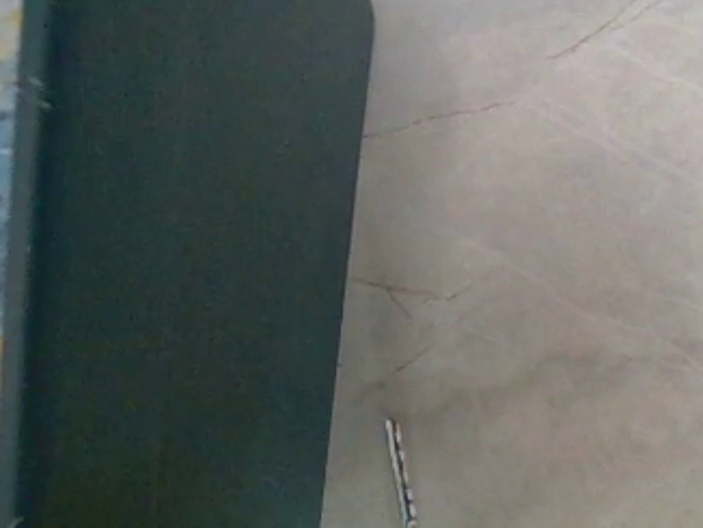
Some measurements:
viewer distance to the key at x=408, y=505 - 12 centimetres
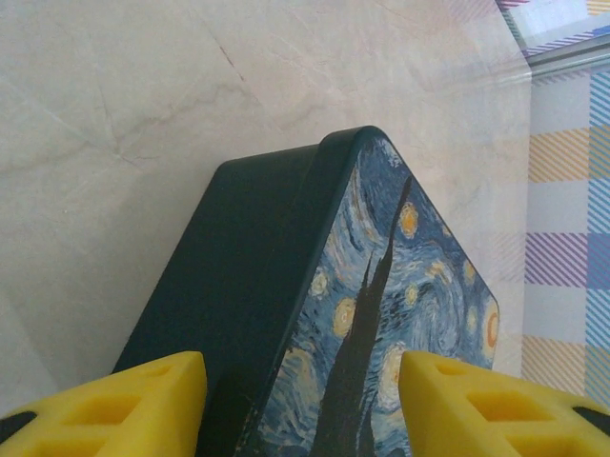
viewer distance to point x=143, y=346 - 13 centimetres
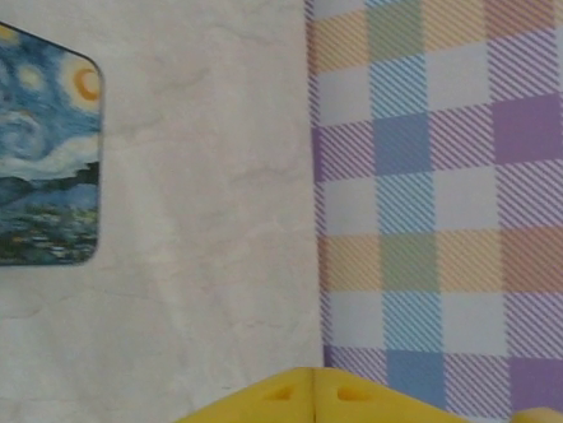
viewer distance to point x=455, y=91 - 70 centimetres
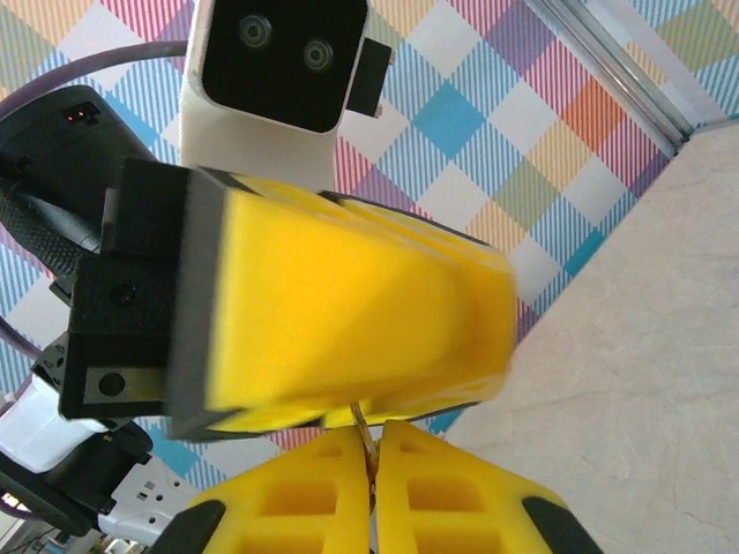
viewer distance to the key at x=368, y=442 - 8 centimetres
